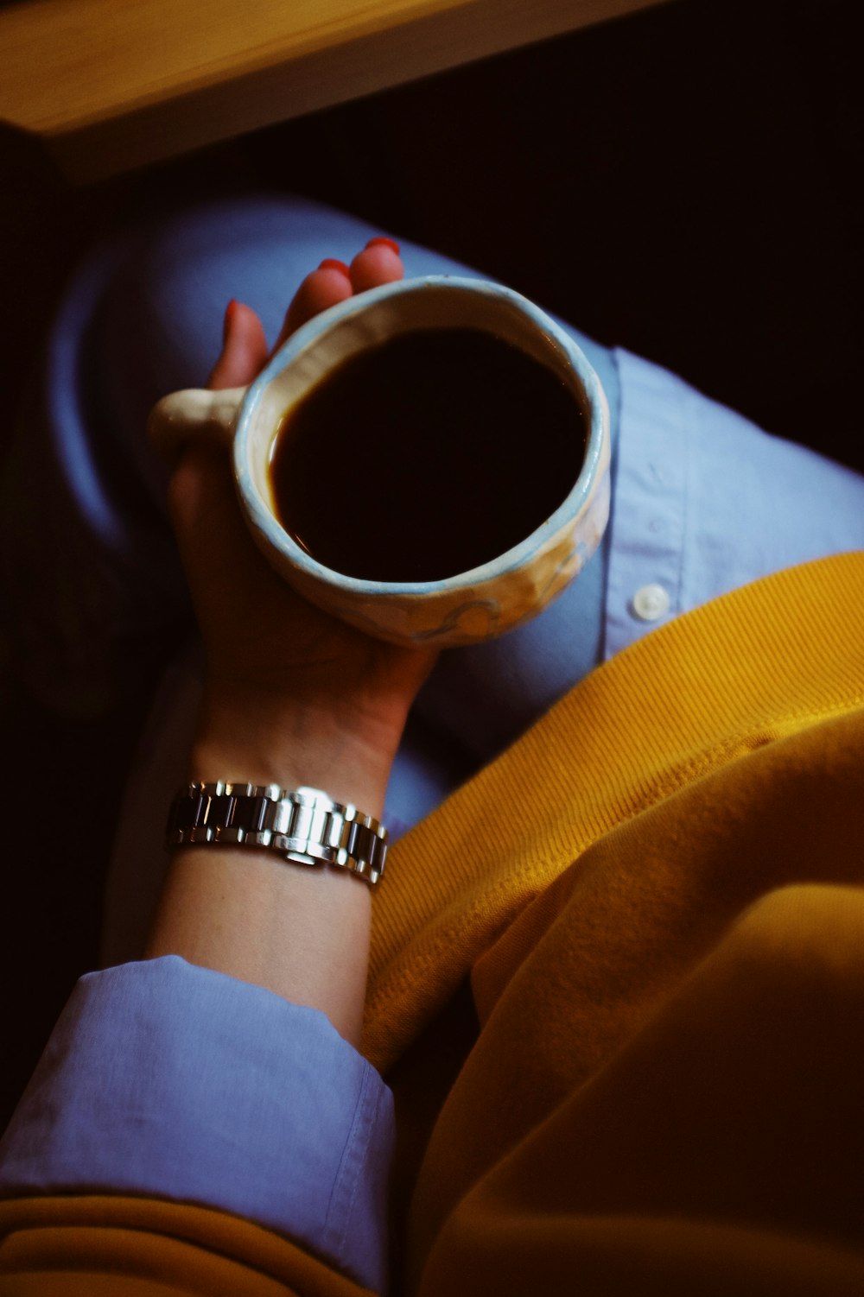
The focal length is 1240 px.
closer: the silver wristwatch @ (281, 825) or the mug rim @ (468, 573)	mug rim
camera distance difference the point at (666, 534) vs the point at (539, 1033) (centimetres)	13.4
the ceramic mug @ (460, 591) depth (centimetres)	30.9
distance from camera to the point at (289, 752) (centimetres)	39.8
